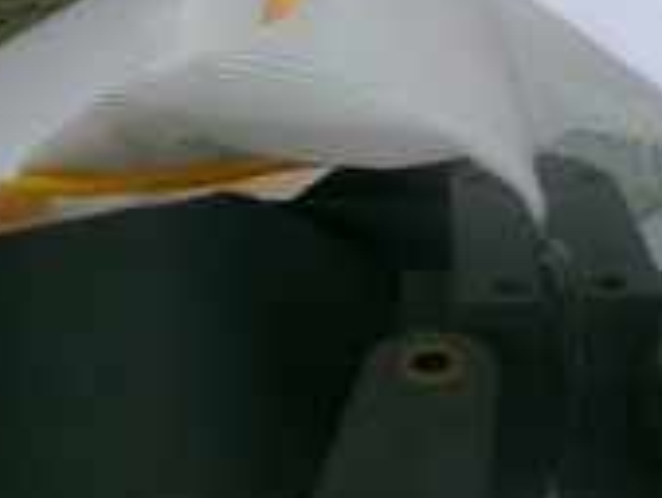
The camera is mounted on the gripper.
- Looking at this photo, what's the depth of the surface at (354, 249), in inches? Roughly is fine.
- 5 inches from the camera.
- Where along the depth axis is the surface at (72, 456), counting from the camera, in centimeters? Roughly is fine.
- 10 centimeters from the camera.
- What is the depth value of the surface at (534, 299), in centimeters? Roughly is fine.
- Looks like 8 centimeters.
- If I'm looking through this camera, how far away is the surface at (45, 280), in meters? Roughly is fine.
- Approximately 0.12 meters.
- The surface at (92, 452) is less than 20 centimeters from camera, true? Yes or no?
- Yes.
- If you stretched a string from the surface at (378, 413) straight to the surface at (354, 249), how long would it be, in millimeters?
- I get 61 millimeters.
